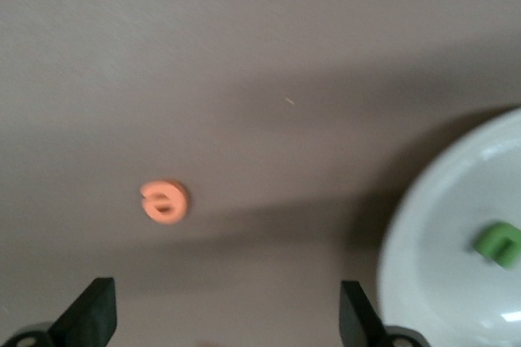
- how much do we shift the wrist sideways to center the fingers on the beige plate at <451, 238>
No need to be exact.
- 13 centimetres to the right
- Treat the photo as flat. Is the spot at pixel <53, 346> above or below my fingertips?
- below
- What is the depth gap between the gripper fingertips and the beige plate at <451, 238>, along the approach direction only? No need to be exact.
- 6 centimetres
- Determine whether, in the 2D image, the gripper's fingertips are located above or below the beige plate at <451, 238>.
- below
